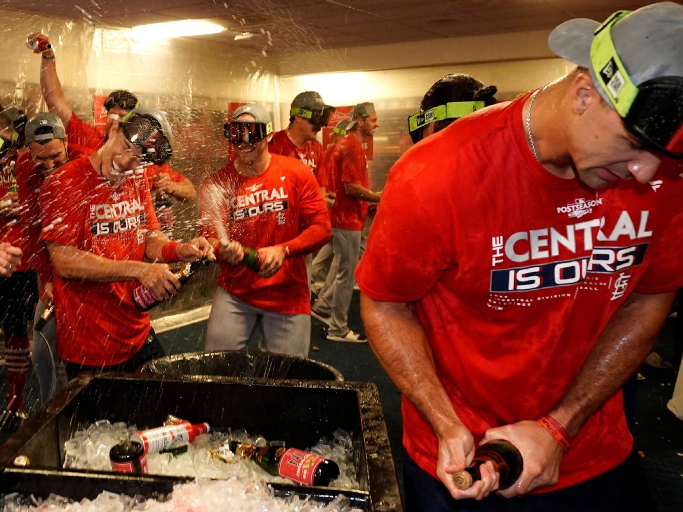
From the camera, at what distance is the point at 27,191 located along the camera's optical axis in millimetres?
3610

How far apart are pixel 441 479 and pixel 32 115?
4.75m

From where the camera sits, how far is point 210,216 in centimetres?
353

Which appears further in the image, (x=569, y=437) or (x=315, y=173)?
(x=315, y=173)

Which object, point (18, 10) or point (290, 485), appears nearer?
point (290, 485)

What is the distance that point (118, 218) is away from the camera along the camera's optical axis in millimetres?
2723

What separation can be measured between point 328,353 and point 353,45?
469 cm

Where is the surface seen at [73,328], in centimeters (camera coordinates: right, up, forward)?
(-122, -33, 271)

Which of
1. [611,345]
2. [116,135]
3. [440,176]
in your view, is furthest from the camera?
[116,135]

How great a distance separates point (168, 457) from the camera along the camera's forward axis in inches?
71.2

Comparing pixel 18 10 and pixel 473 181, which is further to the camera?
pixel 18 10

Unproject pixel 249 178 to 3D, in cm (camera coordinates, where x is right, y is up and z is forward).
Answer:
(-53, 45, 344)

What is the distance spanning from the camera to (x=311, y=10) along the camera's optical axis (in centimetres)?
627

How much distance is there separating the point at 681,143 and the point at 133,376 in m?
1.71

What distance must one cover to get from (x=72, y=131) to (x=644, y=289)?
14.1 ft

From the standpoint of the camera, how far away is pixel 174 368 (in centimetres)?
226

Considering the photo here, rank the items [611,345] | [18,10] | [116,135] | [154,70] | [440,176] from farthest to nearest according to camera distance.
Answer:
[154,70] → [18,10] → [116,135] → [611,345] → [440,176]

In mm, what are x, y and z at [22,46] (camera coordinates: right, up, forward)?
(-2712, 1785, 5089)

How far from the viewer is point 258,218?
3.41 m

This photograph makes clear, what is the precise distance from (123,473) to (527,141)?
1.24 metres

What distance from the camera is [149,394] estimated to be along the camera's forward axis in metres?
1.95

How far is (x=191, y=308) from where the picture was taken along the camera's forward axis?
6.56 metres

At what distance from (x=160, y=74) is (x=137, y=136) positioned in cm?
414
